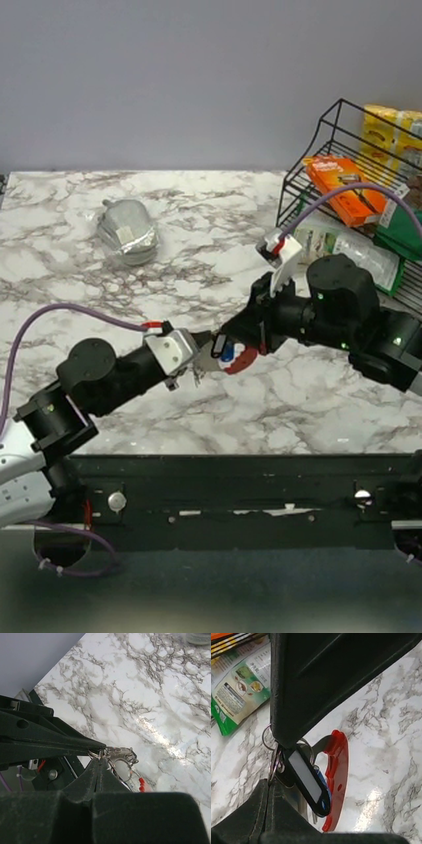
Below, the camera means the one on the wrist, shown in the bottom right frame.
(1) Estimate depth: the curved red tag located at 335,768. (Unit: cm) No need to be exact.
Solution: It's roughly 21 centimeters from the lens.
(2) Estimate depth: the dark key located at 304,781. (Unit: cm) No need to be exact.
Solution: It's roughly 16 centimeters from the lens.
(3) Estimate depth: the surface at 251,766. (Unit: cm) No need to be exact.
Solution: It's roughly 47 centimeters from the lens.
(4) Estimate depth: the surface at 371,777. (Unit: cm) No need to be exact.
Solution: It's roughly 41 centimeters from the lens.
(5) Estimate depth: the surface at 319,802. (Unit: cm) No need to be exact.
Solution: It's roughly 16 centimeters from the lens.
